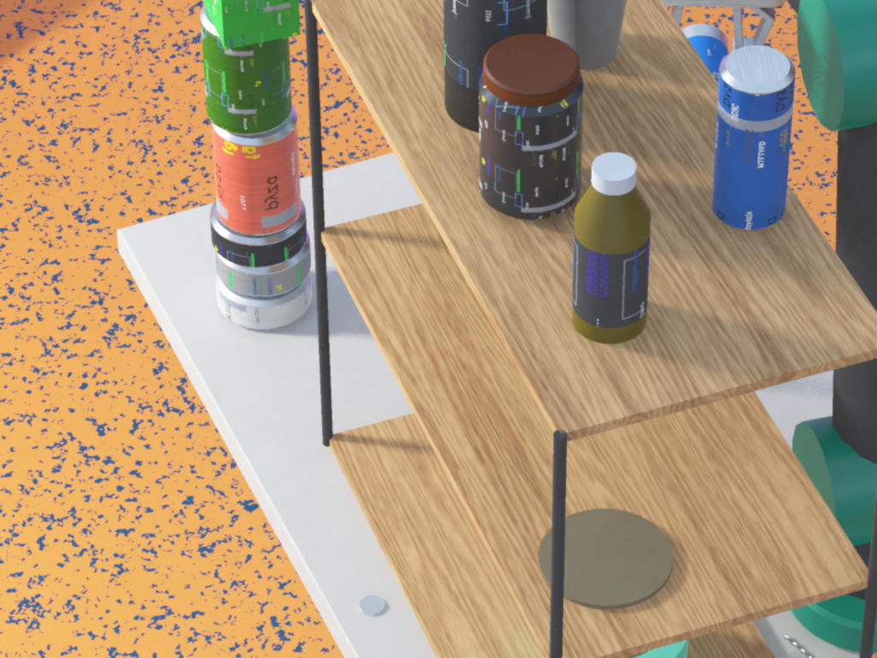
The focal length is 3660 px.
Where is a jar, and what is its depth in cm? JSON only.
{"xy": [530, 127], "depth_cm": 257.5}
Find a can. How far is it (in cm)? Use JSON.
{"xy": [258, 178], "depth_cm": 315.3}
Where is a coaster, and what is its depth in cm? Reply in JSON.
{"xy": [610, 559], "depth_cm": 271.1}
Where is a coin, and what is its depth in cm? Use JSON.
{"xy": [372, 605], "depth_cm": 301.6}
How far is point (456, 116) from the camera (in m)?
2.72
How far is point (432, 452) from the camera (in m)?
3.14
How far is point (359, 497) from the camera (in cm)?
309.9
